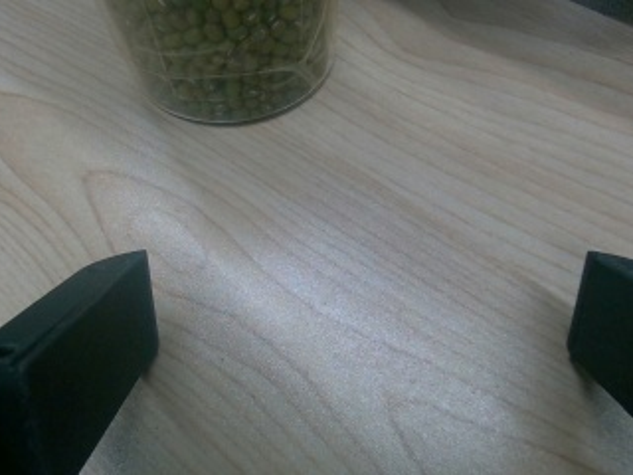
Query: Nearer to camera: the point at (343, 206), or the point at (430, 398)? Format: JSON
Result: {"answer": "point at (430, 398)"}
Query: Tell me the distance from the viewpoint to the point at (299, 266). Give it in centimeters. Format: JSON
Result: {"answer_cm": 11.1}
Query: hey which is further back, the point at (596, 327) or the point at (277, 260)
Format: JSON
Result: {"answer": "point at (277, 260)"}
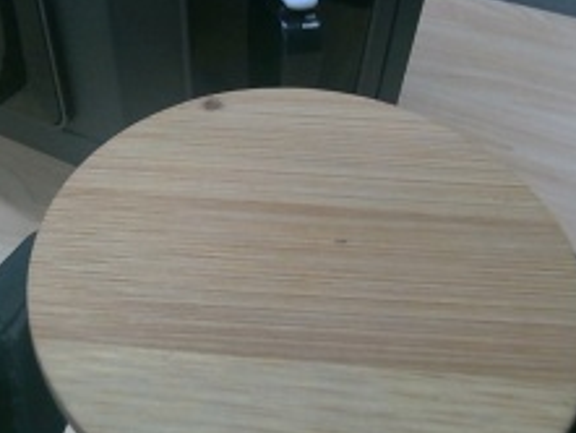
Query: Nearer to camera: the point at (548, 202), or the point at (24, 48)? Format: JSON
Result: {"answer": "point at (24, 48)"}
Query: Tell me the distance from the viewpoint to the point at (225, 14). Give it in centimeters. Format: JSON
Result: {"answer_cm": 21.5}
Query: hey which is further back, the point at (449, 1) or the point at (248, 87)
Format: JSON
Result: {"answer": "point at (449, 1)"}
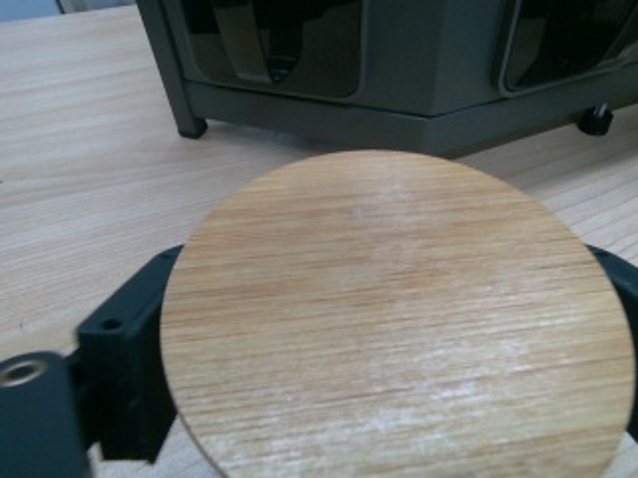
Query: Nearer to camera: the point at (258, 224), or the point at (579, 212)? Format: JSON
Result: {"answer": "point at (258, 224)"}
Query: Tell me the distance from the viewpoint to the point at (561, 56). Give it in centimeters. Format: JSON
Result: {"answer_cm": 19.9}
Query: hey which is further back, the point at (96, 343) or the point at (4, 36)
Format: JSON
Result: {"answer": "point at (4, 36)"}
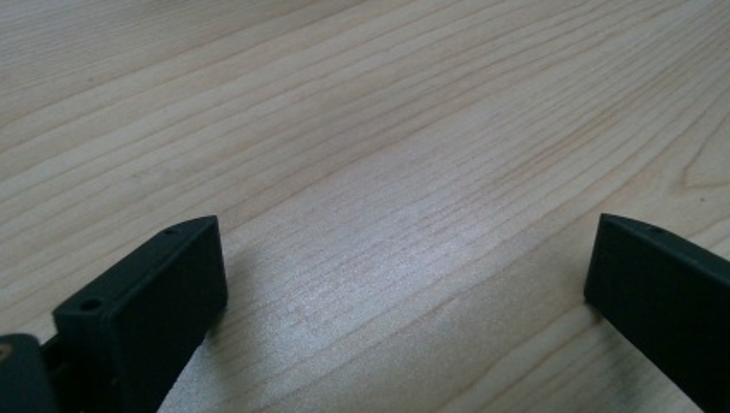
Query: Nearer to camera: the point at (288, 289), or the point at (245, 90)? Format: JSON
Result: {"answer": "point at (288, 289)"}
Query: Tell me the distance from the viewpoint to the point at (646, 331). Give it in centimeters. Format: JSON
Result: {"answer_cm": 7.9}
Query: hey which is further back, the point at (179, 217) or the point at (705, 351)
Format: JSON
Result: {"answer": "point at (179, 217)"}
